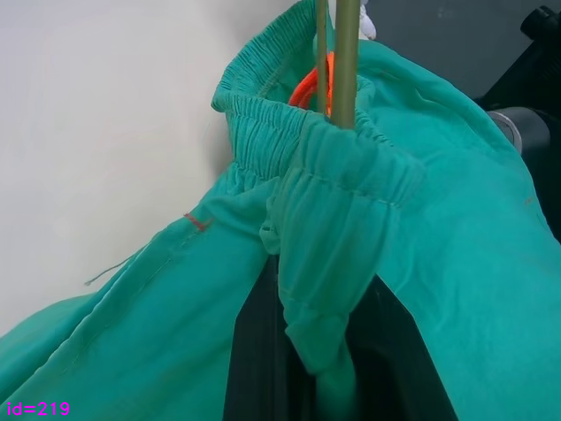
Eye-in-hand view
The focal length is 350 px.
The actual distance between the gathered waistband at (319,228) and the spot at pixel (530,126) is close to 37 cm.
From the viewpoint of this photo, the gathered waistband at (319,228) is 6 cm away.
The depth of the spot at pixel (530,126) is 33 cm.
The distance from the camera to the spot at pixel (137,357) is 9 cm.
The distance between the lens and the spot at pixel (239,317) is 6 cm.
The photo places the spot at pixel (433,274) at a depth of 10 cm.
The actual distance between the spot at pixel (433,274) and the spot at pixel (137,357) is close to 8 cm.
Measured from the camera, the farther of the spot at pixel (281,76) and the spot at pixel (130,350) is the spot at pixel (281,76).
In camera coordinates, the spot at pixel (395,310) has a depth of 6 cm.
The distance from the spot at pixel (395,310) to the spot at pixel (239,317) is 3 cm.
